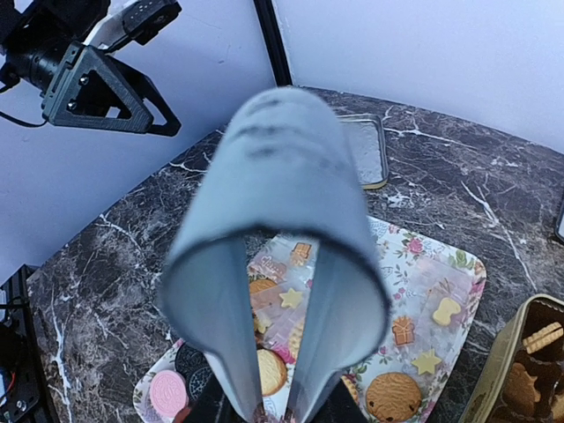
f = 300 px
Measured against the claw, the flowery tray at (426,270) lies right.
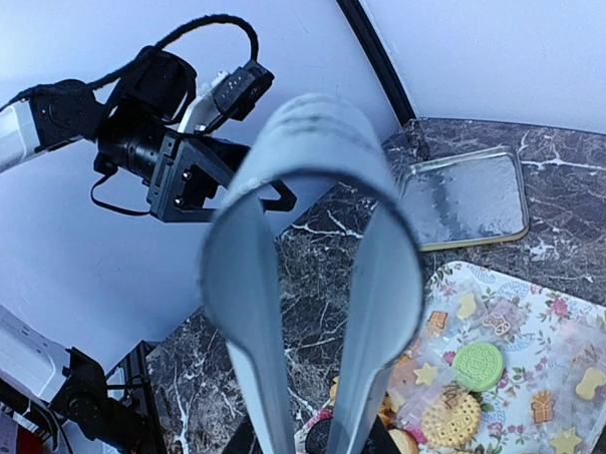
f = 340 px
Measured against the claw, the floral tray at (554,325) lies right.
